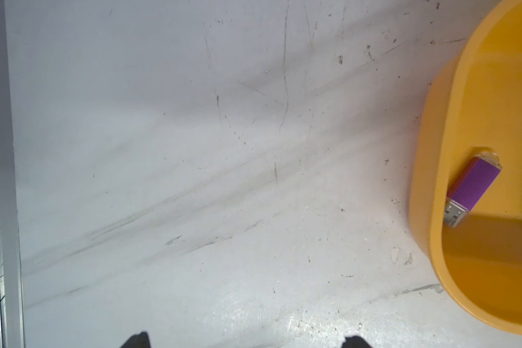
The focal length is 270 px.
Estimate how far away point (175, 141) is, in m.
0.23
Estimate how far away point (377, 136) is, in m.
0.20
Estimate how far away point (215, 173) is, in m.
0.23
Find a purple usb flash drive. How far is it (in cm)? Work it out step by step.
Location: (483, 168)
Edge pixels: (457, 179), (480, 196)
Span in pixels = √((480 - 457)² + (196 - 179)²) = 29 px
Actual span ≈ 1.9 cm
Distance = focal length × actual span / span in pixels = 270 × 1.9 / 29 = 17.7 cm
